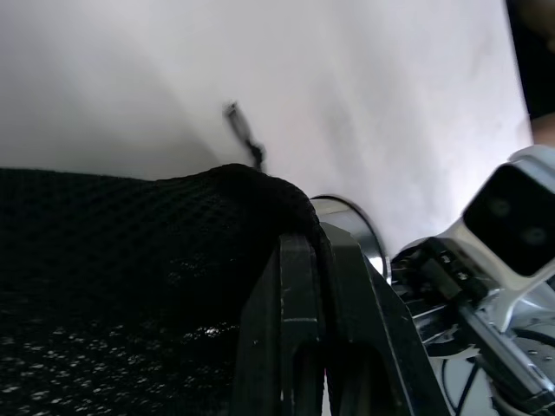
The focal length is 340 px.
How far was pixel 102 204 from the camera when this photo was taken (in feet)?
0.338

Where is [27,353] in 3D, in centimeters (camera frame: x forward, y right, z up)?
(8.3, -6.1, -3.5)

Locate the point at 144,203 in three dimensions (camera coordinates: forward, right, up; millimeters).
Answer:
(106, -41, 2)

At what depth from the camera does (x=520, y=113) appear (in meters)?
0.535

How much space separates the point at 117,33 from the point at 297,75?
0.344 feet

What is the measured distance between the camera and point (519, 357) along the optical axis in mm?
142

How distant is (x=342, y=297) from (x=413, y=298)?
0.406ft

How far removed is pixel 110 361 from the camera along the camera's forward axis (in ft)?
0.285

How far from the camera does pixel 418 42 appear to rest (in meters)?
0.315

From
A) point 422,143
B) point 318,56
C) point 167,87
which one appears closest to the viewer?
point 167,87

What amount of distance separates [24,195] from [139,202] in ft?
0.109

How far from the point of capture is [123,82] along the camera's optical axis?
14.1 centimetres

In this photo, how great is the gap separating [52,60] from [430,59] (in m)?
0.324

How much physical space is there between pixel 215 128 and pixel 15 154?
0.274ft

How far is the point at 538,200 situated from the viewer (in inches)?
5.61

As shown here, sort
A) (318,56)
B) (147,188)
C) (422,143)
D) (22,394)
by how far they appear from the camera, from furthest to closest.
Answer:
(422,143)
(318,56)
(147,188)
(22,394)

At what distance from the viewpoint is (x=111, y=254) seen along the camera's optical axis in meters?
0.092

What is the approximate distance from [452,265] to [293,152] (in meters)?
0.104

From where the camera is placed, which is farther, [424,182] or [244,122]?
[424,182]

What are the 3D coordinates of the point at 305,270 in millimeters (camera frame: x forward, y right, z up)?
(69, 6, -12)

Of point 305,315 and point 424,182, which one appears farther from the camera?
point 424,182

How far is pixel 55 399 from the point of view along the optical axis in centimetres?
8.5

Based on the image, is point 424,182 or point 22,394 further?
point 424,182
